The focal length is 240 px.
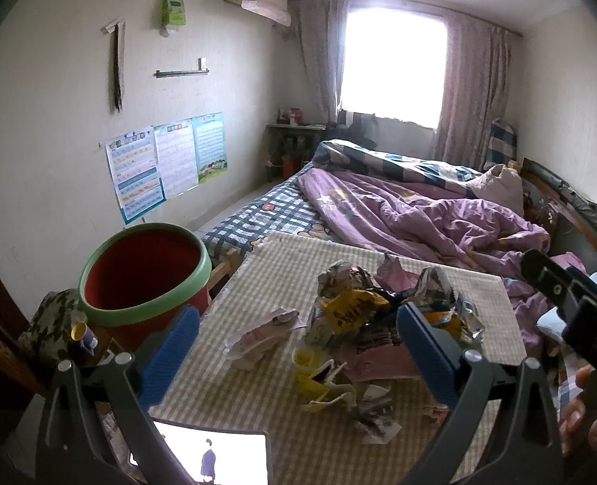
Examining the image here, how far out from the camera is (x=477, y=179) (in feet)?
4.33

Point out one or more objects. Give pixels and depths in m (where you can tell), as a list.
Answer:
- lit phone (213,459)
- checked board (260,392): 0.243 m
- red bin (141,277): 0.431 m

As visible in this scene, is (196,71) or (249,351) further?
(196,71)

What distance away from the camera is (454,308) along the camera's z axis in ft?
1.03

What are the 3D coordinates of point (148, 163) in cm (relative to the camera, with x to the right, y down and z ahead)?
(-102.8, -53.5, 137.6)

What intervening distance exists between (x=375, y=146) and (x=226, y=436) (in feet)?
9.64

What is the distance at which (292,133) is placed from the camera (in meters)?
2.79

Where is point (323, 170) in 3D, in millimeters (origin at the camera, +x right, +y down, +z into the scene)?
(181, -520, 1717)

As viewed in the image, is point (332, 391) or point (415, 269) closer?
point (332, 391)

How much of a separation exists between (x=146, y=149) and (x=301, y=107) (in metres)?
2.05

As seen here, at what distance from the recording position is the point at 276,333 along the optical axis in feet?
0.96

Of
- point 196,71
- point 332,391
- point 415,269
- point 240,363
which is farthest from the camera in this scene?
point 196,71

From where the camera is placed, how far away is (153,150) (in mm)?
1379

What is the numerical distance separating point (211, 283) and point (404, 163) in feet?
5.15

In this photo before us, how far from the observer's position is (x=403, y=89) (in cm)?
217.6

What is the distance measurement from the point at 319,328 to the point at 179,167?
1820mm

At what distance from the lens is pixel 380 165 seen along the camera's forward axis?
5.331ft

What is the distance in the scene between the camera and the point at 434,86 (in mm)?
1986
